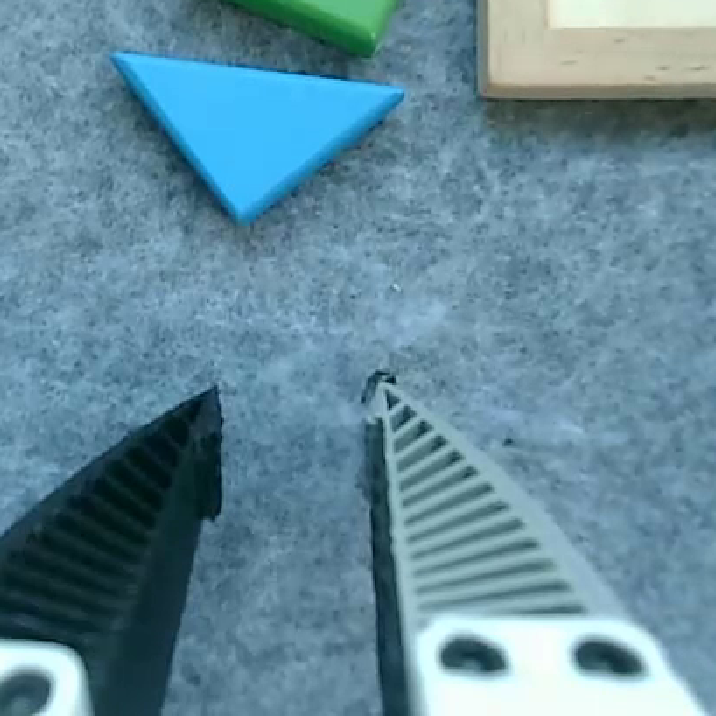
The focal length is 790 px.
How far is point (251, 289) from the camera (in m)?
0.128
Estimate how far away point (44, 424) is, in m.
0.126
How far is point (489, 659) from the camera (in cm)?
7.3
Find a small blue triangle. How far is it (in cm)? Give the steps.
Pixel: (256, 130)
Opposite edges: (240, 221), (259, 68)
Size in pixels = √((259 − 240)² + (221 − 68)²) = 154 px
True size ≈ 2.4 cm
Distance = focal length × true size ÷ size in pixels = 790 × 2.4 ÷ 154 = 12.3 cm
